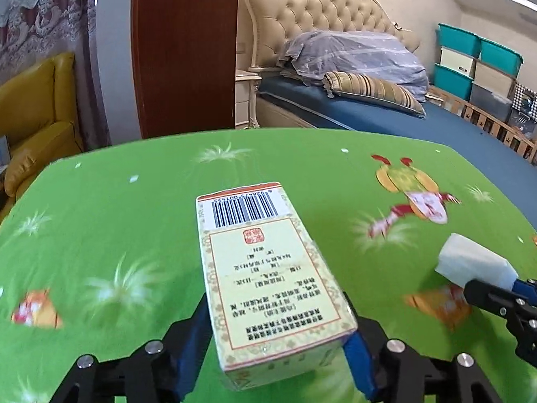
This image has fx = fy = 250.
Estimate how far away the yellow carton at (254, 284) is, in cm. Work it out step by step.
Actual span ≈ 5.0 cm
Edge pixels: (206, 296), (329, 268)
Apparent span = sqrt((329 - 206)^2 + (296 - 268)^2) = 126 px
Distance = focal length * actual span / apparent span = 250 * 5.0 / 126 = 9.9 cm
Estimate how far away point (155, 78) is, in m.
0.47
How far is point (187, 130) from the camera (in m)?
0.61
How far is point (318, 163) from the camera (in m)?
0.28
